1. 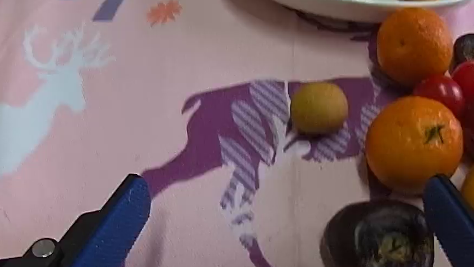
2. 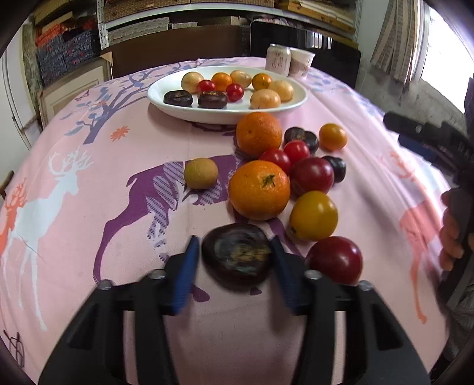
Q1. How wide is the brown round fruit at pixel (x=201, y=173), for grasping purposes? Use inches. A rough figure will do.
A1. 1

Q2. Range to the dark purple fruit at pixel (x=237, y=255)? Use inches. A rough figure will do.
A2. 4

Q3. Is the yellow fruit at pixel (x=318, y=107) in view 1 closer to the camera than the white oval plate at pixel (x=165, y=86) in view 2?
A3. yes

